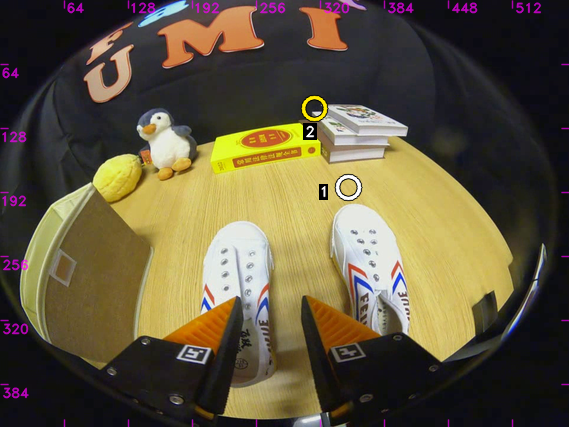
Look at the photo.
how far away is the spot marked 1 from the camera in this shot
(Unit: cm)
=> 36.5
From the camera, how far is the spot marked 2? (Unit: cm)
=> 62.5
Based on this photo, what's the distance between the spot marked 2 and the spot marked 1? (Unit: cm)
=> 47.3
